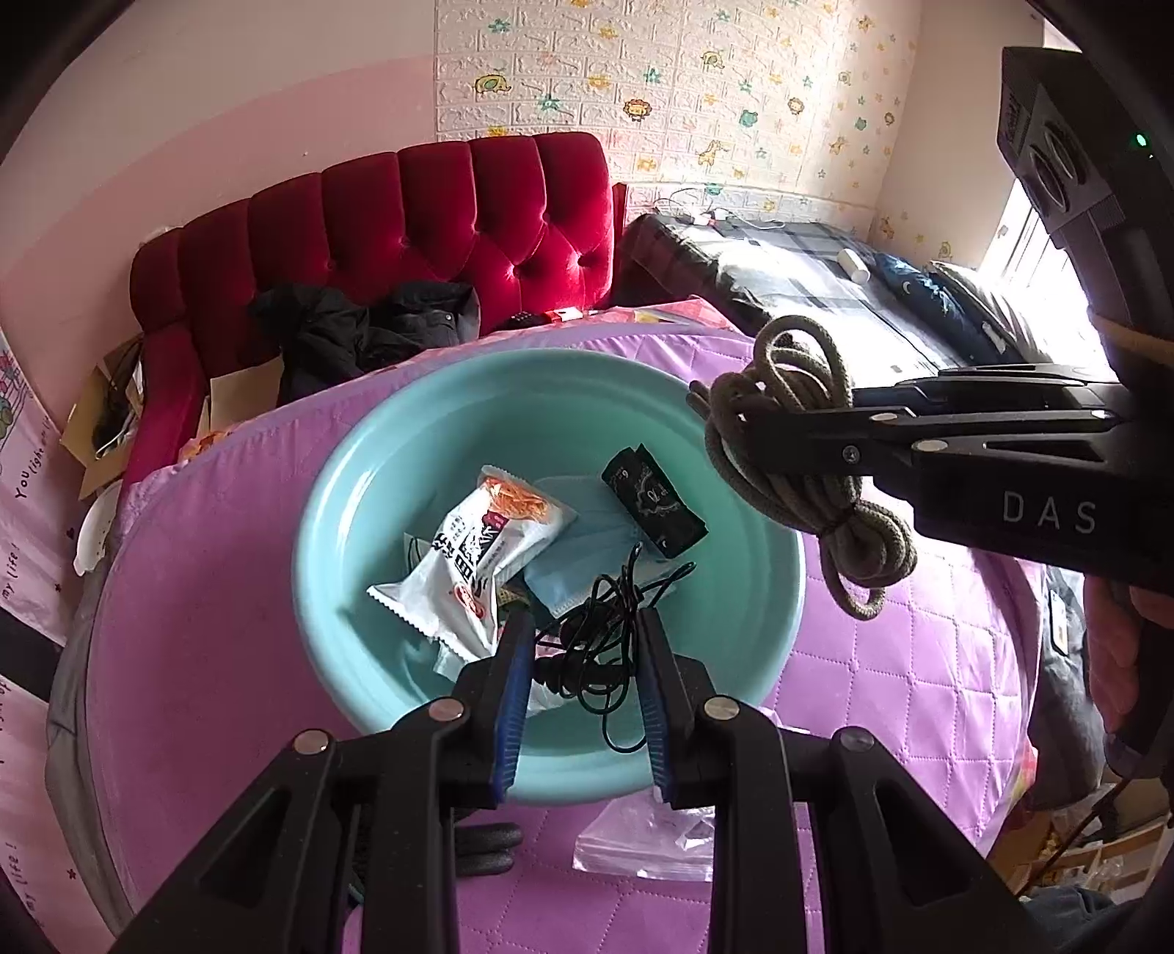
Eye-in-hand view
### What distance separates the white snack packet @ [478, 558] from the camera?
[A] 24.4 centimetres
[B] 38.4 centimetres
A

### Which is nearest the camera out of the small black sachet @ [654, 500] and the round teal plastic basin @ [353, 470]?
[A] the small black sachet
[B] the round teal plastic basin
B

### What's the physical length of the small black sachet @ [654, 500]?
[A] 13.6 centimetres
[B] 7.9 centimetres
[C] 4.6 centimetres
B

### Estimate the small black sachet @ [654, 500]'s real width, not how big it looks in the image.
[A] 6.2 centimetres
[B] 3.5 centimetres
B

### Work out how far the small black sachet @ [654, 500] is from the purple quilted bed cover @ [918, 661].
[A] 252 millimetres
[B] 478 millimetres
A

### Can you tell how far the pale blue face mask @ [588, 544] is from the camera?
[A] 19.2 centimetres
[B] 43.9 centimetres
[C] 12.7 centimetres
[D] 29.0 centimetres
D

